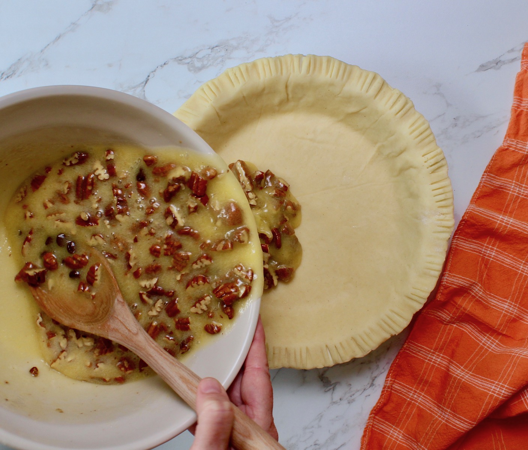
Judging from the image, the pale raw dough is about two hundred thirty-nine millimetres long.
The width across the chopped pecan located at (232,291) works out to fourteen millimetres.
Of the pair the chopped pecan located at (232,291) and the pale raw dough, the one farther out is the pale raw dough.
